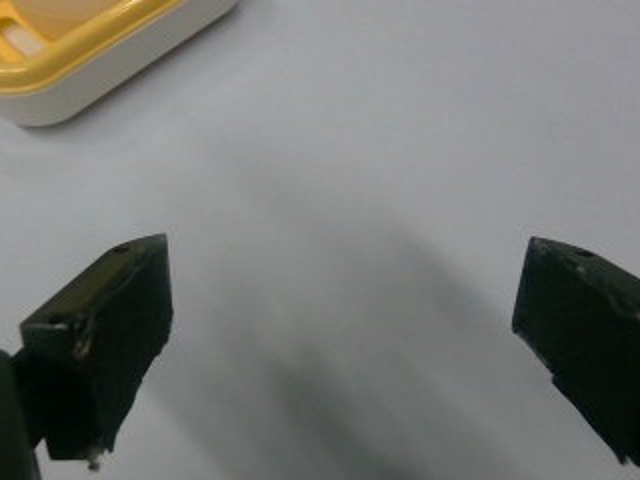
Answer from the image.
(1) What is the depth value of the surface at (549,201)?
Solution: 20.0 centimetres.
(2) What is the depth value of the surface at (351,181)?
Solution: 19.1 centimetres.
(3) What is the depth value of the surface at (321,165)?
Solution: 19.3 centimetres.
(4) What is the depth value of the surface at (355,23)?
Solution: 23.2 centimetres.
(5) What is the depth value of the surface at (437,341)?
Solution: 16.7 centimetres.
